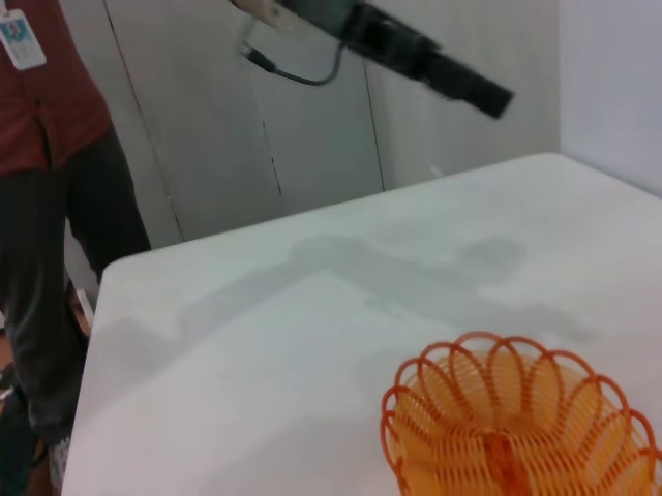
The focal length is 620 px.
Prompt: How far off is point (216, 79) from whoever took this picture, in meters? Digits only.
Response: 2.043

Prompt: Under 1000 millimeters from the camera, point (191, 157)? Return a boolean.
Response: False

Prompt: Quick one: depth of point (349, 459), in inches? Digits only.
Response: 16.6

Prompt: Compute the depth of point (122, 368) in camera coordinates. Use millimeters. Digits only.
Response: 558

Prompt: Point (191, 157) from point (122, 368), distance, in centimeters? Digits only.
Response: 170.1

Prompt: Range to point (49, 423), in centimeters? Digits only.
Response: 141.8

